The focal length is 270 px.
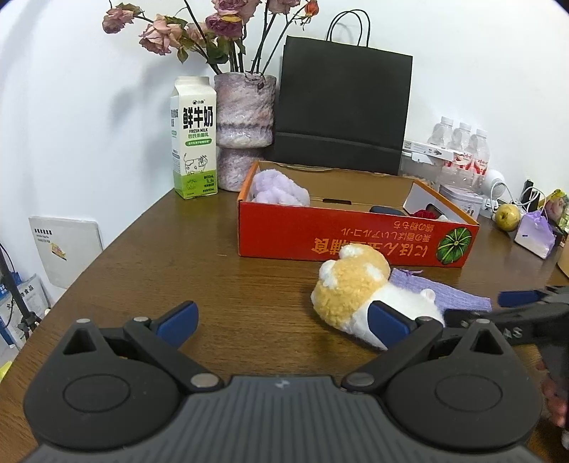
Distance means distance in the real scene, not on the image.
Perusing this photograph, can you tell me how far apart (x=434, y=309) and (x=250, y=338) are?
0.152 meters

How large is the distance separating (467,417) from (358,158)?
0.494 m

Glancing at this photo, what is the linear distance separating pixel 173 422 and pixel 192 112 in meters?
0.466

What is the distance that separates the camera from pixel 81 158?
1.950 ft

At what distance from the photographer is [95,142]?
22.68 inches

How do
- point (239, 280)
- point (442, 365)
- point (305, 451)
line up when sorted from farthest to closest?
point (239, 280) → point (442, 365) → point (305, 451)

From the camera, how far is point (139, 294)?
23.8cm

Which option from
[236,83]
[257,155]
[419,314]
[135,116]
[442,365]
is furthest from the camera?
[135,116]

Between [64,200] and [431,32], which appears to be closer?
[431,32]

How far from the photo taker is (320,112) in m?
0.452

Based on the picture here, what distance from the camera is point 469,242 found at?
302 mm

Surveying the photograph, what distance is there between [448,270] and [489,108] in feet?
1.785

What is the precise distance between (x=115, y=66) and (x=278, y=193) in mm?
619

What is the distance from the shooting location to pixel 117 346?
0.260 ft

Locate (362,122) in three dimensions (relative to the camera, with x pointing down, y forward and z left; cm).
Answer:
(-21.7, 45.2, -14.9)

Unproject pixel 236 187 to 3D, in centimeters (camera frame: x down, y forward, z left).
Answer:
(-10.0, 51.6, 9.4)

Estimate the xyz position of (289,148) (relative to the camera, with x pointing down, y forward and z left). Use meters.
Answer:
(-0.168, 0.482, -0.011)

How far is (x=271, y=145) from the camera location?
1.621 feet

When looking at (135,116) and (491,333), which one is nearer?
(491,333)

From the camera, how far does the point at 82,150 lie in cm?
58.4

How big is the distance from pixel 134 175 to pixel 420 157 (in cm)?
69.4

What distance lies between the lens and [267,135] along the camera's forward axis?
1.573 feet

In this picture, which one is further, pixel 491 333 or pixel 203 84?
pixel 203 84
